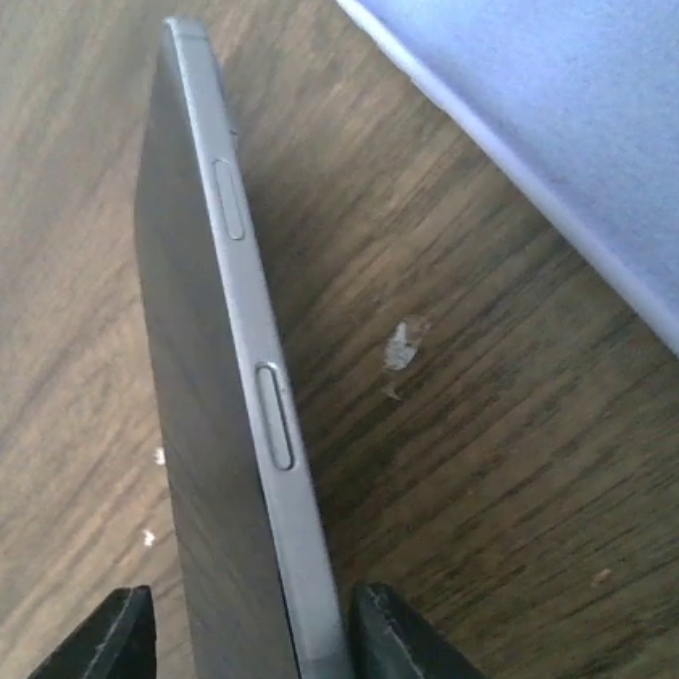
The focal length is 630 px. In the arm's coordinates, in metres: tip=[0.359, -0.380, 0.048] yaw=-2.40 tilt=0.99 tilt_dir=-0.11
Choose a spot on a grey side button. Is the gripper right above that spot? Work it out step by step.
Grey side button: pixel (268, 387)
Where the gripper would land: (252, 622)
Gap right in the image ≈ 0.008 m
Gap up in the image ≈ 0.034 m
Image right, in the arm's axes = (cos(yaw), sin(yaw)) = (cos(-2.40), sin(-2.40)) = (-0.737, -0.675)
Image up, in the arm's axes = (-sin(yaw), cos(yaw)) = (0.675, -0.737)
Move = gap right × image right + gap up × image up = 0.008 × (-0.737, -0.675) + 0.034 × (0.675, -0.737) = (0.017, -0.030) m
New position = tip + move = (0.359, -0.380) + (0.017, -0.030) = (0.376, -0.410) m
Distance to move = √(0.017² + (-0.030)²) = 0.034 m
Lined up (within 0.02 m)? 0.034 ≥ 0.02, so no
